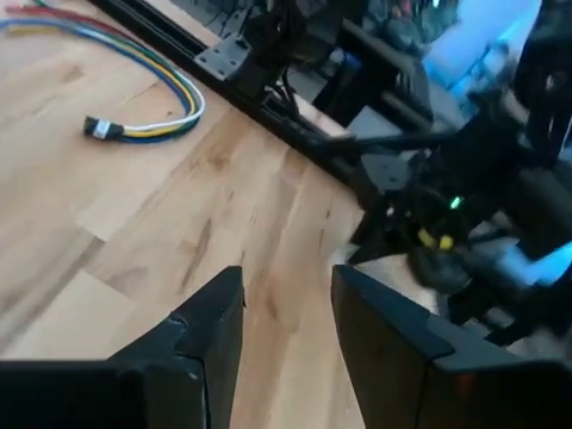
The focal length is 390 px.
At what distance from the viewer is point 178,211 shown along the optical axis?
0.358m

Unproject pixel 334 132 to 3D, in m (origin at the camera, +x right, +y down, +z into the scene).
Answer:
(0.082, -0.141, 0.680)

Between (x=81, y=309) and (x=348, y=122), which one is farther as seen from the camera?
(x=348, y=122)

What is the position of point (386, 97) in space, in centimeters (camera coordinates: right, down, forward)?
(27.0, -31.9, 107.7)

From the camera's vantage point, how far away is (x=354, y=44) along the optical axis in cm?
101.4

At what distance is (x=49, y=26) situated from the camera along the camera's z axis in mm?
425

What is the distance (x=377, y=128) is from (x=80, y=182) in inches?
37.64

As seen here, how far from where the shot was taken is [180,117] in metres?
0.460

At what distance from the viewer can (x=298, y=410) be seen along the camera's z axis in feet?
0.974

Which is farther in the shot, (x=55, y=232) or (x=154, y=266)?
(x=154, y=266)

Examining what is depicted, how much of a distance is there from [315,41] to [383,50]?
2.013 ft

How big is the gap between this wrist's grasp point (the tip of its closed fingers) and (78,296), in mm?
204

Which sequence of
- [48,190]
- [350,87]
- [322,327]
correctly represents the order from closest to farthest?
1. [48,190]
2. [322,327]
3. [350,87]

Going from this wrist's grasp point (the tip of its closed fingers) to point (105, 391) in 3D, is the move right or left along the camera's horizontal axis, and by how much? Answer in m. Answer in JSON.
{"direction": "left", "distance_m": 0.017}

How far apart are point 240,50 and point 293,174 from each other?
249mm

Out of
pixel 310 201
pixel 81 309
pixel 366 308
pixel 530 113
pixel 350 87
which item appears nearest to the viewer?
pixel 366 308

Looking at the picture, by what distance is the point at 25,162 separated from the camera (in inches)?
11.55

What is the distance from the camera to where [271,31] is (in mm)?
481

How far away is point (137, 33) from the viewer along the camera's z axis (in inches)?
20.67

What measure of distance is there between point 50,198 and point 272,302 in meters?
0.206

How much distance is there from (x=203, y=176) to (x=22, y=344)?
24.0 cm

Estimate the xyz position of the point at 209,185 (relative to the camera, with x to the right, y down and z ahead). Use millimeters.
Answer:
(-83, -31, 408)

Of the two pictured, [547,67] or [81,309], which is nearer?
[81,309]

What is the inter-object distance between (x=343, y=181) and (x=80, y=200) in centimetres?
38.5

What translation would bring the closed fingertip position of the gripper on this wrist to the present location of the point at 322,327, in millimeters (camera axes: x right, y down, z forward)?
(33, 87, 261)

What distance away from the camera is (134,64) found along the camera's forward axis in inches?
18.77

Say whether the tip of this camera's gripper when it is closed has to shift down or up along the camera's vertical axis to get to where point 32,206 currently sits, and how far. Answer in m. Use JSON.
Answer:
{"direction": "up", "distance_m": 0.026}
